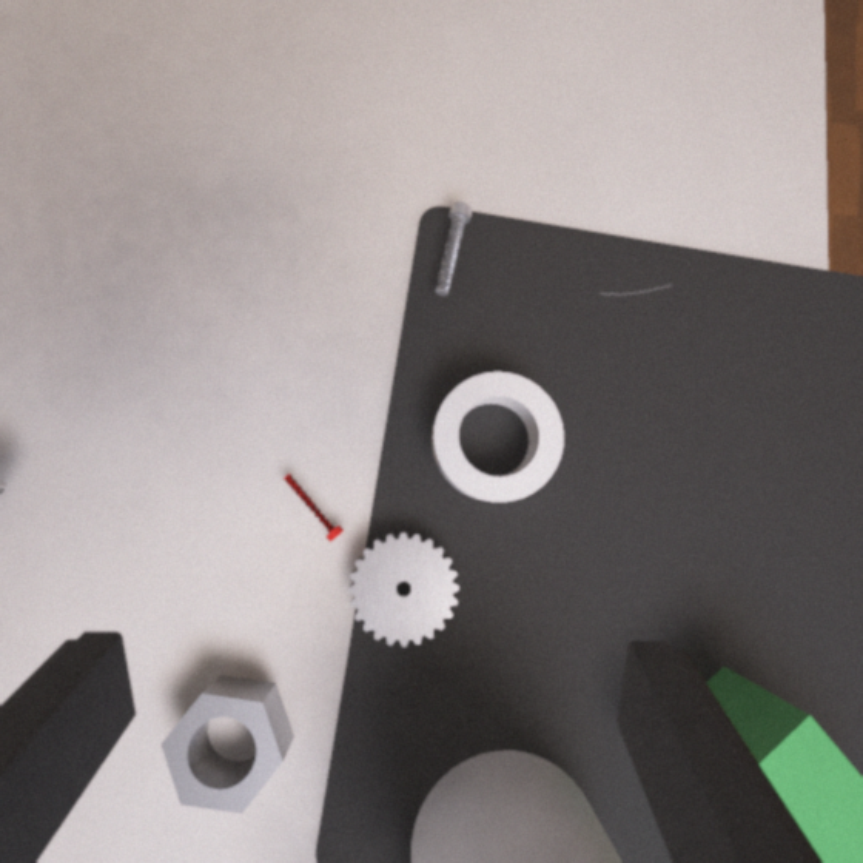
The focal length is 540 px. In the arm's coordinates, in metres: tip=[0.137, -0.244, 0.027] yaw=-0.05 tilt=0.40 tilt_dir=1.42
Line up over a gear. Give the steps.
Gear: at (398, 604)
Where the gripper would land: (394, 577)
Gap right in the picture: about 0.002 m
Gap up in the picture: about -0.011 m
Picture right, in the arm's axes = (cos(yaw), sin(yaw)) = (cos(-0.05), sin(-0.05)) = (0.999, -0.050)
Picture up, in the arm's axes = (-sin(yaw), cos(yaw)) = (0.050, 0.999)
Move = gap right * picture right + gap up * picture up = 0.002 * (0.999, -0.050) + (-0.011) * (0.050, 0.999) = (0.001, -0.011) m
Target = tip + move = (0.137, -0.244) + (0.001, -0.011) = (0.138, -0.255) m
Distance to move = sqrt(0.001^2 + (-0.011)^2) = 0.011 m
Lined up before the move (within 0.02 m)? 0.011 < 0.02, so yes
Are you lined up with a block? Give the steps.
Block: at (799, 766)
Where the gripper would land: (394, 577)
Gap right in the picture: about 0.133 m
Gap up in the picture: about -0.052 m
Picture right, in the arm's axes = (cos(yaw), sin(yaw)) = (cos(-0.05), sin(-0.05)) = (0.999, -0.050)
Picture up, in the arm's axes = (-sin(yaw), cos(yaw)) = (0.050, 0.999)
Move = gap right * picture right + gap up * picture up = 0.133 * (0.999, -0.050) + (-0.052) * (0.050, 0.999) = (0.130, -0.059) m
Target = tip + move = (0.137, -0.244) + (0.130, -0.059) = (0.267, -0.303) m
Distance to move = sqrt(0.130^2 + (-0.059)^2) = 0.143 m
Lined up (within 0.02 m)? 0.143 >= 0.02, so no
